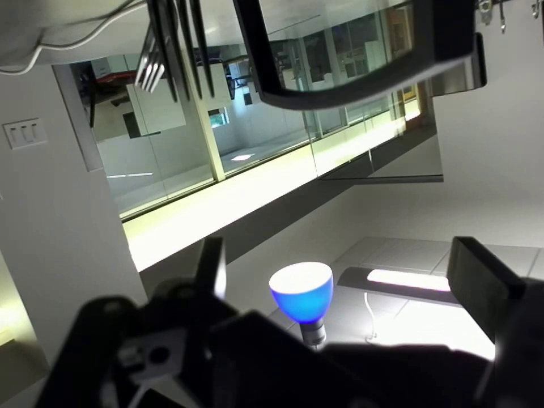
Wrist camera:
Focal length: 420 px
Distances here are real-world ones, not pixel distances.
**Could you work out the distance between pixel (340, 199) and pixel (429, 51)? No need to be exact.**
Roughly 3.6 m.

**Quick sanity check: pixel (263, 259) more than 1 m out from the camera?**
yes

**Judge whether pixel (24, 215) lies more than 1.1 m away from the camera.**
yes

